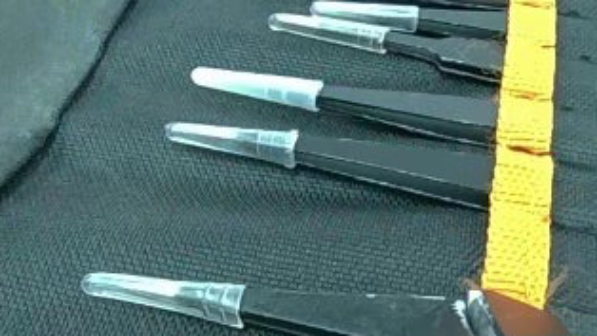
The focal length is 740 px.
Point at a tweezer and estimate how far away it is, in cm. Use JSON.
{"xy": [466, 120], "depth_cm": 14.8}
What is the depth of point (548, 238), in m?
0.131
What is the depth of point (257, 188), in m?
0.143
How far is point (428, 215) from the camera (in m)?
0.139
